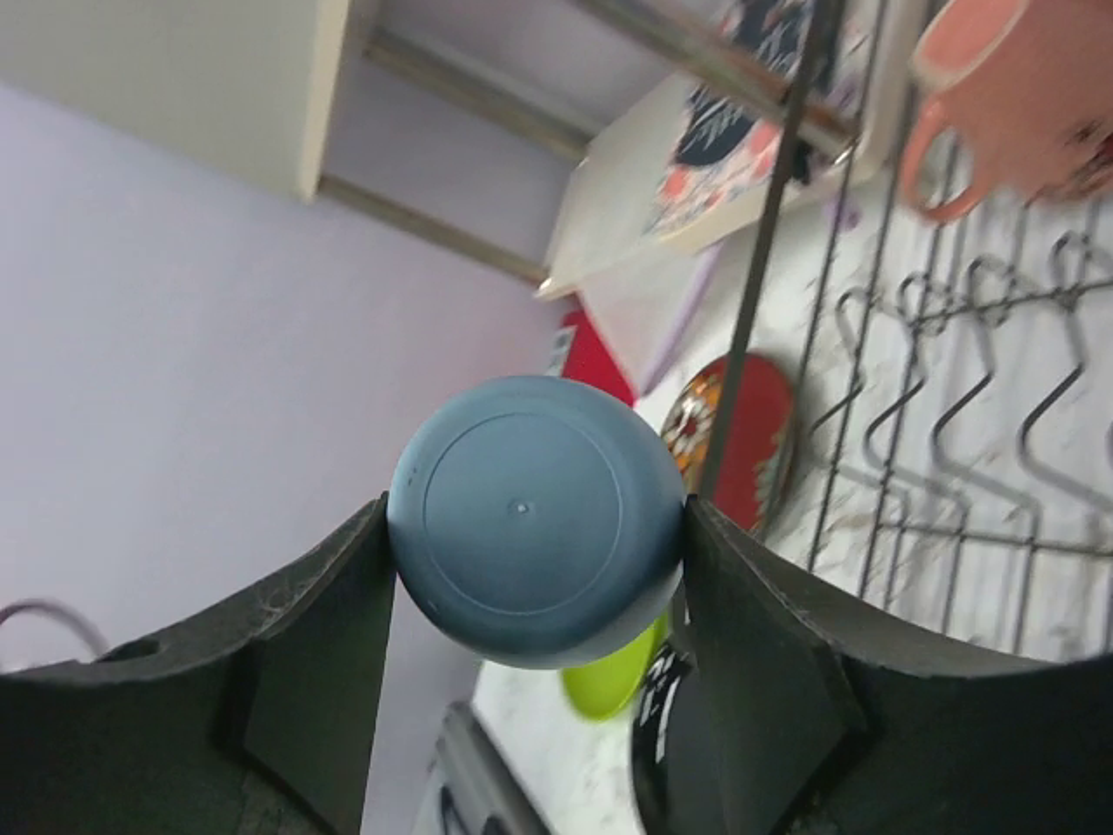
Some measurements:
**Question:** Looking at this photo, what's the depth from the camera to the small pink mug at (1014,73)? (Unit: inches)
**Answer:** 9.7 inches.

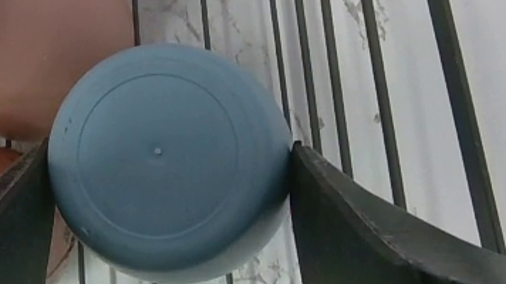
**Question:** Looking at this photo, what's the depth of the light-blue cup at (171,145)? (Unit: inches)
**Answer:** 5.0 inches.

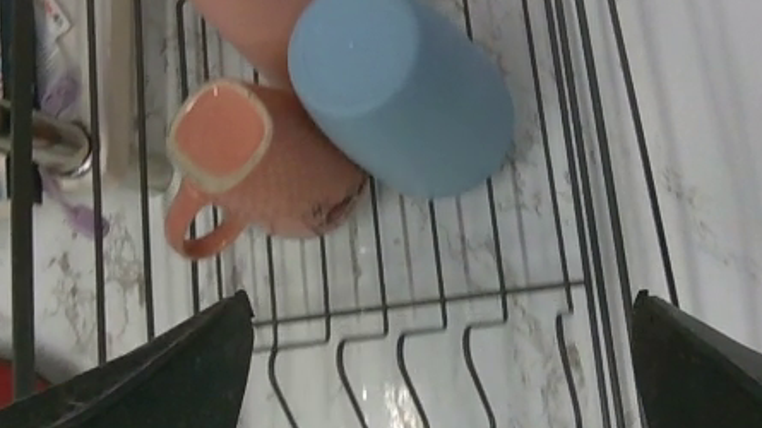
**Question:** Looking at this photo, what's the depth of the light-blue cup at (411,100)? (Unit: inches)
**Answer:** 9.3 inches.

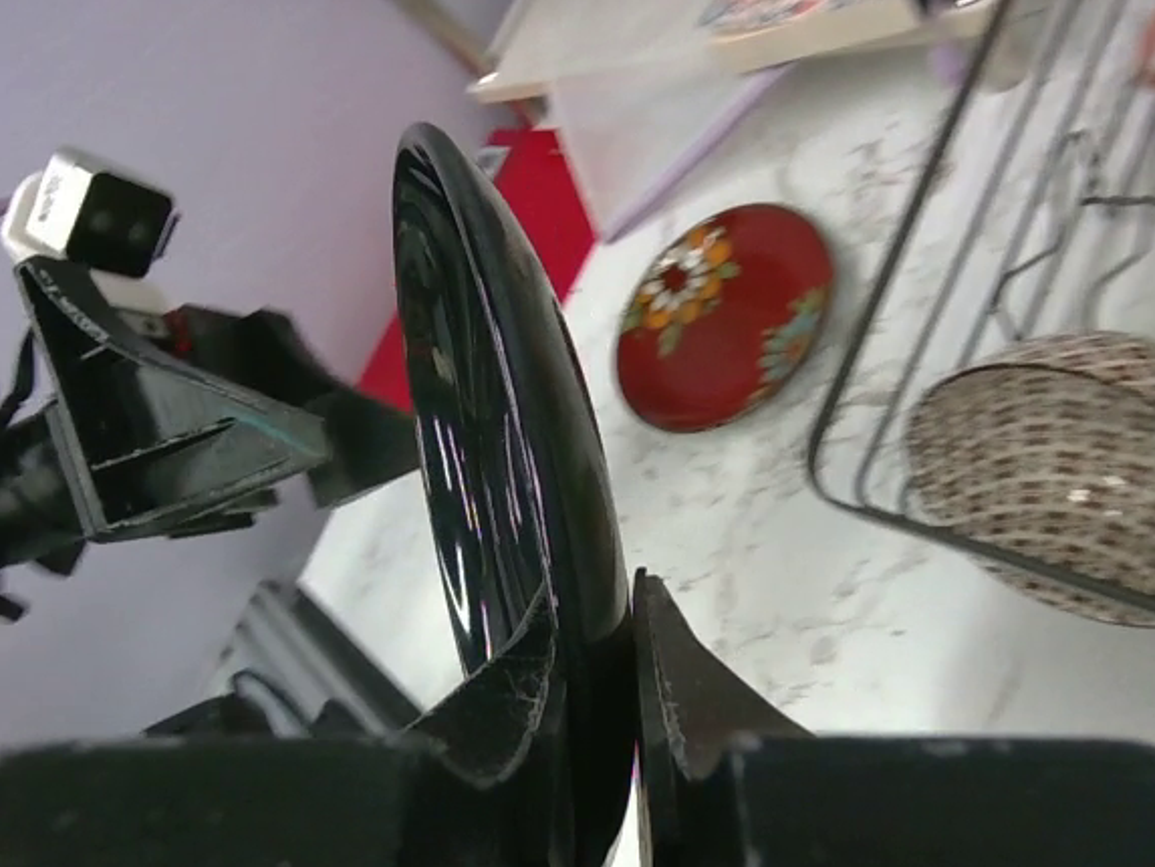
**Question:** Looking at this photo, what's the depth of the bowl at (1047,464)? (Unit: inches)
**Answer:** 9.9 inches.

